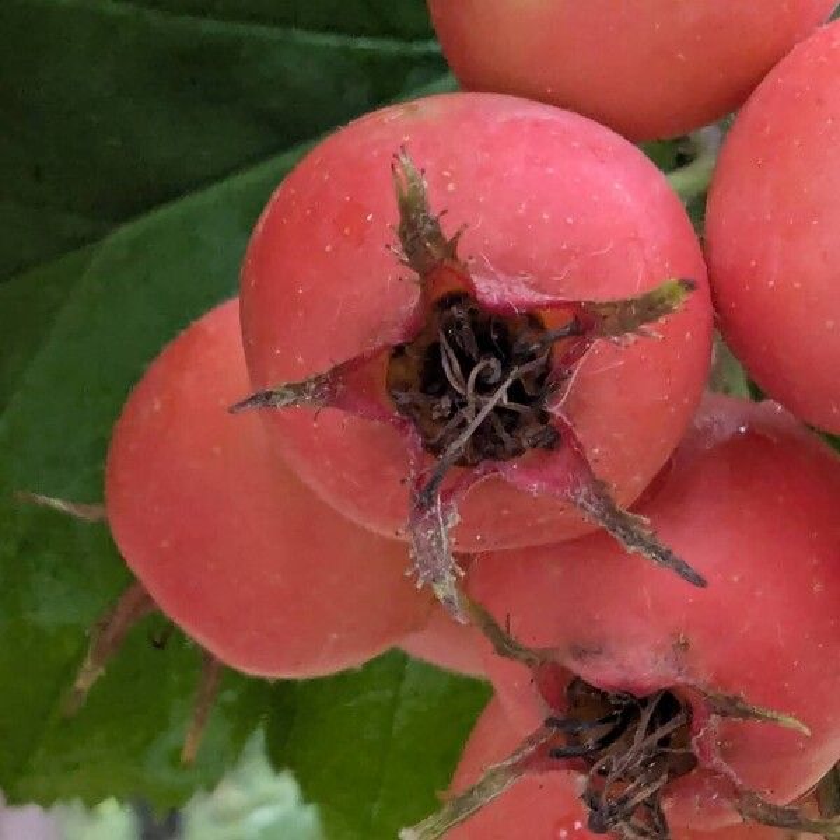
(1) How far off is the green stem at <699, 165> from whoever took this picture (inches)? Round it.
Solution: I'd say 3 in.
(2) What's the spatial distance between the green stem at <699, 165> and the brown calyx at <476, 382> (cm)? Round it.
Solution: I'd say 2 cm.
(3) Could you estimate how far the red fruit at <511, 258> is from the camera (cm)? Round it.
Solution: Its depth is about 6 cm.
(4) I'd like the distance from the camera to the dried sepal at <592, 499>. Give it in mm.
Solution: That's 61 mm.
